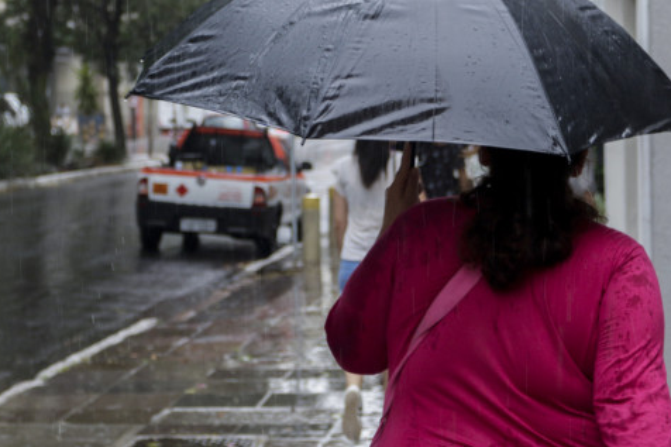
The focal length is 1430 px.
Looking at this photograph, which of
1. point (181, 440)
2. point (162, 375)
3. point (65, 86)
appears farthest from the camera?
point (65, 86)

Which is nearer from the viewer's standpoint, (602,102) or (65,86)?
(602,102)

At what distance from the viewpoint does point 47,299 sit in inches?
567

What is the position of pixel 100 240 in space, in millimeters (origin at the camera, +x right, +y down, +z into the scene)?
(-3415, 246, 20716)

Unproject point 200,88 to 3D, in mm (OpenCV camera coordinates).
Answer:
(-276, -277, 2929)

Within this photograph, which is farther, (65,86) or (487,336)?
(65,86)

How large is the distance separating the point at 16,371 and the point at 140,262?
769cm

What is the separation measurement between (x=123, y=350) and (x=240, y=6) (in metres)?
8.37

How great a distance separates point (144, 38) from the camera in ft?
145

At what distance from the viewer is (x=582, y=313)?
243 centimetres

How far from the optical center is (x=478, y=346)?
8.08ft

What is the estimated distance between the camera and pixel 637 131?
2801 mm

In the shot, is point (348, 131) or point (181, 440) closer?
point (348, 131)

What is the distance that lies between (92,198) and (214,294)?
15.1 meters

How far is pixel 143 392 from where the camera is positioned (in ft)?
30.6

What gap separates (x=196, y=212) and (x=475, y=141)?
1676 cm

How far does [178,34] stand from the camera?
3159 mm

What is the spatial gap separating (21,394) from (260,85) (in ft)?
22.8

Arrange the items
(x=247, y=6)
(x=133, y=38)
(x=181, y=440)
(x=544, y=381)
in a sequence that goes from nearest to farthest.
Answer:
(x=544, y=381), (x=247, y=6), (x=181, y=440), (x=133, y=38)

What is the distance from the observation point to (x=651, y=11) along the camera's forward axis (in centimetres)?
674

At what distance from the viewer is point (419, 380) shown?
252 cm

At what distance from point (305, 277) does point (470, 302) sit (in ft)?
41.6

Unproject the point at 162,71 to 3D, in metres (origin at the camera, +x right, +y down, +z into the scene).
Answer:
(-0.37, -0.33, 3.06)
